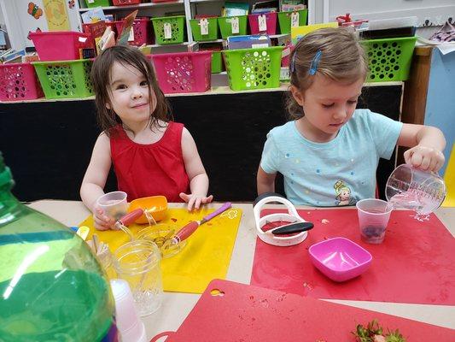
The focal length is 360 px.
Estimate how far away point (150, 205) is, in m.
1.023
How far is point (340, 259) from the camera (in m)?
0.728
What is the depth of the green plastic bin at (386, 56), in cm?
156.1
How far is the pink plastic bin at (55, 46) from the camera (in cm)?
182.0
